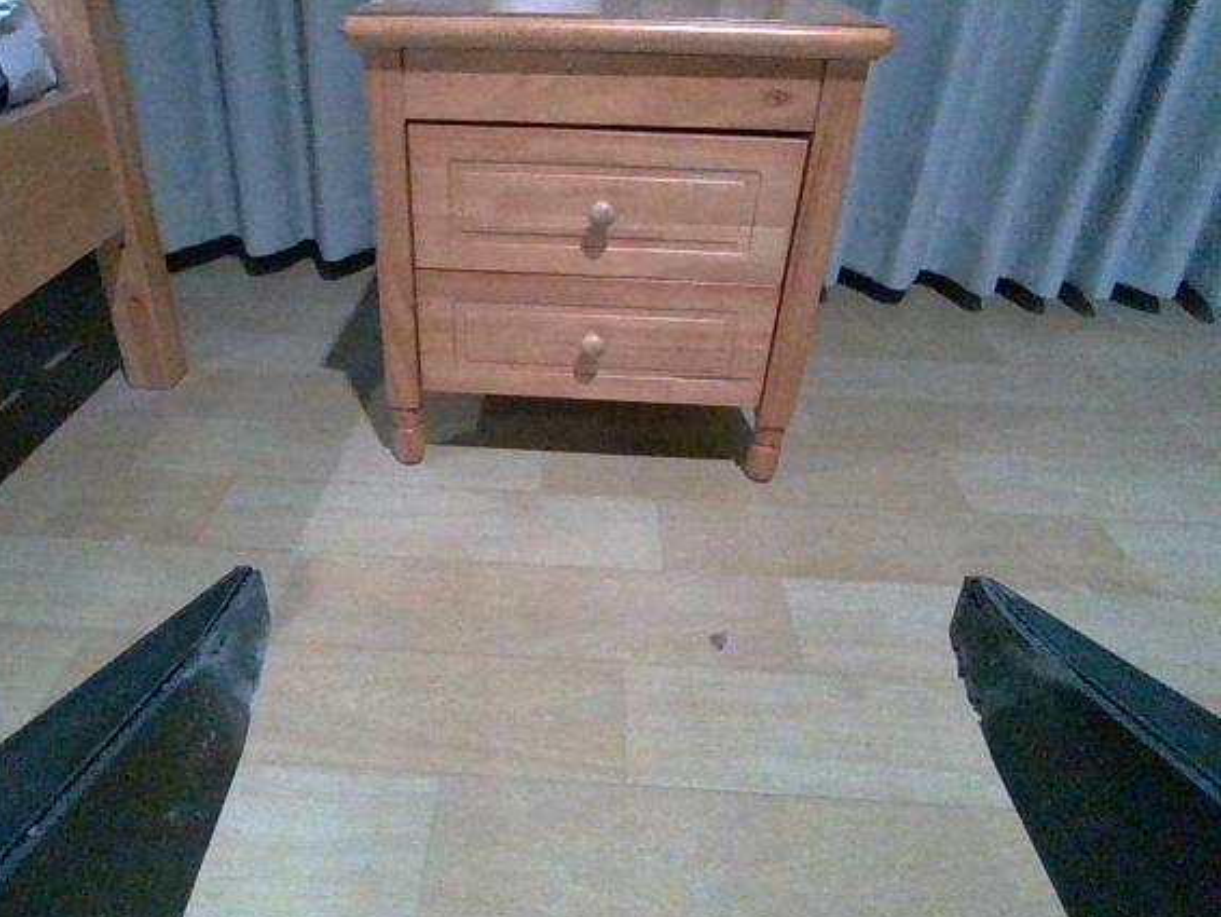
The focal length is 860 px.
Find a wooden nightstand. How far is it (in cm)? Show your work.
Position in the image: (609, 169)
Edge pixels: (379, 211), (829, 236)
Size in the image = √((829 − 379)² + (236 − 211)²) = 451 px
Physical size ≈ 42.2 cm
Distance from the camera = focal length × physical size / size in the image = 860 × 42.2 / 451 = 80.5 cm
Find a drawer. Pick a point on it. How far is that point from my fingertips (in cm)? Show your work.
Where the fingertips would meet: at (605, 605), depth ≈ 10.2 cm
Drawer: at (570, 201), depth ≈ 81.4 cm
Ahead = object depth − fingertip depth = 81.4 − 10.2 = 71.2 cm
Right of the fingertips ≈ 3.0 cm
Down from the fingertips ≈ -23.2 cm
Distance = √(ahead² + right² + down²) = √(71.2² + 3.0² + (-23.2)²) = 74.9 cm
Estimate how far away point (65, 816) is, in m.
0.065
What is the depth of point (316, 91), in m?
1.147
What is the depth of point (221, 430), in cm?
107.3
